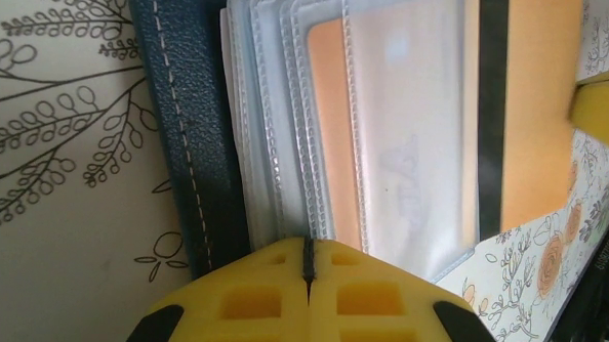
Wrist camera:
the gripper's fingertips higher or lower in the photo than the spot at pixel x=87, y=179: lower
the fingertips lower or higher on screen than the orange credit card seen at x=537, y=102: lower
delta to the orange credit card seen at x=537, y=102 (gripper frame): right 0.077 meters, up 0.017 meters, forward 0.051 meters
